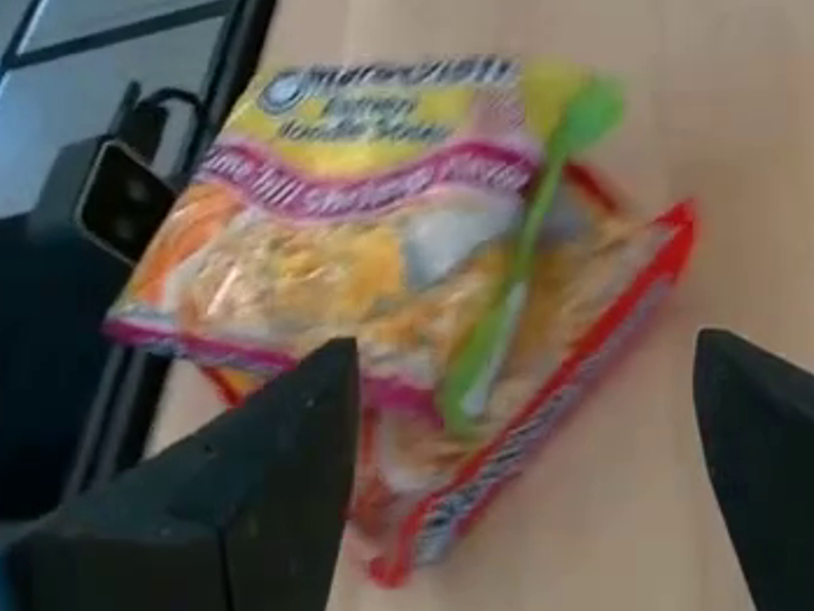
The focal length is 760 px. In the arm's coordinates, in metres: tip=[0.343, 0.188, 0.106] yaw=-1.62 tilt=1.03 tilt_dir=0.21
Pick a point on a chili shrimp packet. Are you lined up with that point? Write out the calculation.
Chili shrimp packet: at (334, 236)
Going straight down, the gripper lands at: (662, 560)
Offset right in the picture: about -0.063 m
Offset up in the picture: about 0.072 m
Picture right, in the arm's axes = (cos(yaw), sin(yaw)) = (cos(-1.62), sin(-1.62)) = (-0.049, -0.999)
Picture up, in the arm's axes = (-sin(yaw), cos(yaw)) = (0.999, -0.049)
Move = offset right * picture right + offset up * picture up = -0.063 * (-0.049, -0.999) + 0.072 * (0.999, -0.049) = (0.075, 0.059) m
Target = tip + move = (0.343, 0.188) + (0.075, 0.059) = (0.418, 0.247) m
Distance to move = sqrt(0.075^2 + 0.059^2) = 0.095 m
Lined up (within 0.02 m)? 0.095 >= 0.02, so no
